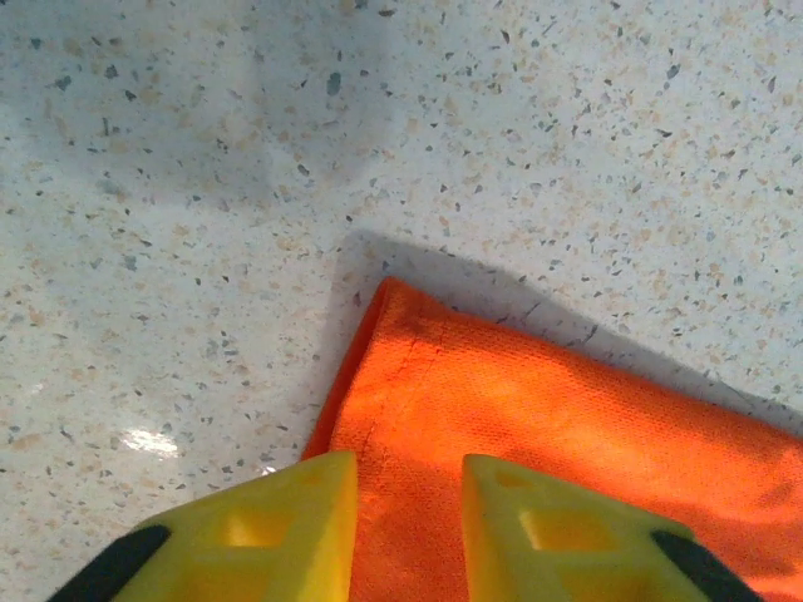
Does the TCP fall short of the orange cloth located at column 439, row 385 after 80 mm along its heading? No
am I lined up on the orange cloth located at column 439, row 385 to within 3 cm Yes
